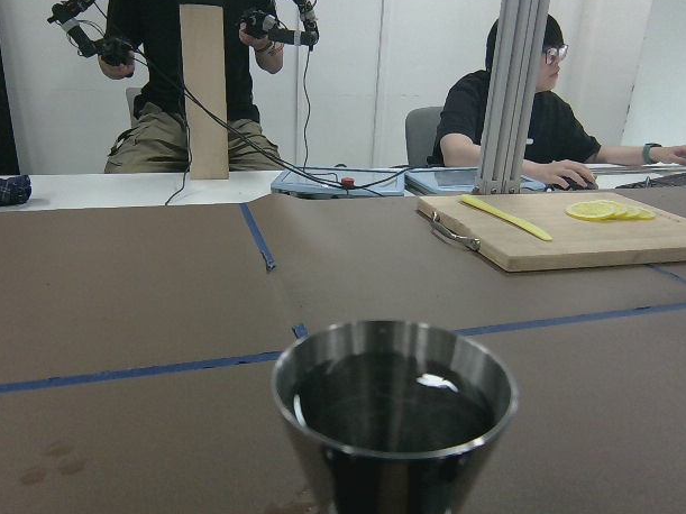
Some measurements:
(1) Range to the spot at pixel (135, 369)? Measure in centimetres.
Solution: 34.7
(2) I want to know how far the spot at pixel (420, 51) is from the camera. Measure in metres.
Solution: 2.682
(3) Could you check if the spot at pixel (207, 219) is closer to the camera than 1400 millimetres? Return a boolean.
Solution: True
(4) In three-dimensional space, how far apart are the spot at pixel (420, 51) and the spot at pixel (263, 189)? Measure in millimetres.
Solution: 1806
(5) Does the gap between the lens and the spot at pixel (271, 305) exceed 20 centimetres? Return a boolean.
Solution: True
